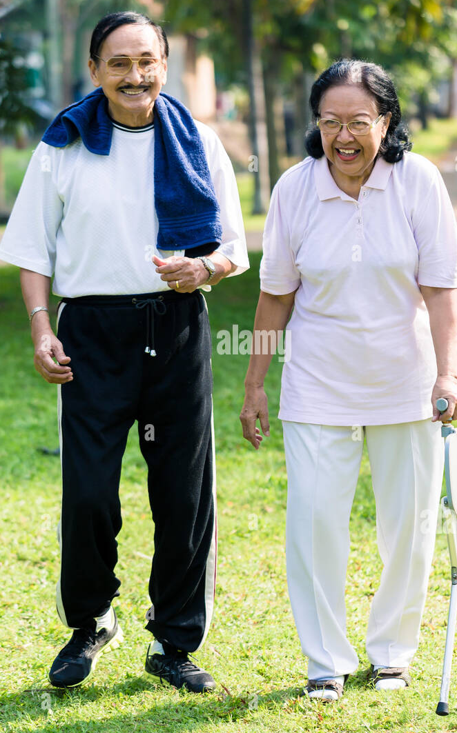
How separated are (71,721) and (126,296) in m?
1.40

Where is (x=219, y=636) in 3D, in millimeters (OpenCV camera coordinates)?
(-33, 1024, 8700)

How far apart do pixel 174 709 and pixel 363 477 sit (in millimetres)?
5389

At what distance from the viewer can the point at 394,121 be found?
7049mm

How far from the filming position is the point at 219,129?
6247 cm

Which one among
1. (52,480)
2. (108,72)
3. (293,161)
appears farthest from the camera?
(293,161)

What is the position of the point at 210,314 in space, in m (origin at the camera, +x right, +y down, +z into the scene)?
(-0.17, -0.48, 21.40)

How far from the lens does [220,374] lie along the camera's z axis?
1738cm

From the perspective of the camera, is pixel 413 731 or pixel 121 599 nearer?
pixel 413 731

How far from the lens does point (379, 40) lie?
1610 inches

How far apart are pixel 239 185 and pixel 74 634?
4157 centimetres

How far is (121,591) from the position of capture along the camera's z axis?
31.8 feet

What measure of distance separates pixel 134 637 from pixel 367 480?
13.4 feet

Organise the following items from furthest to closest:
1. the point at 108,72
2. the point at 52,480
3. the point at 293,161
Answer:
1. the point at 293,161
2. the point at 52,480
3. the point at 108,72

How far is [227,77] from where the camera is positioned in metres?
49.0

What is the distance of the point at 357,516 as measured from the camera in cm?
1133

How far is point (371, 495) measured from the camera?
1201cm

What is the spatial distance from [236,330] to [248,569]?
9341 mm

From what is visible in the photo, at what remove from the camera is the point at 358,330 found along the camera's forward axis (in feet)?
23.3

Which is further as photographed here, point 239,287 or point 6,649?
point 239,287

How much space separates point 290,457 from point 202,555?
18.2 inches

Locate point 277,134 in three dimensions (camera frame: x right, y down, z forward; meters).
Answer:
(0.84, -3.95, 39.10)

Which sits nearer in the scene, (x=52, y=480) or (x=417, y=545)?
(x=417, y=545)
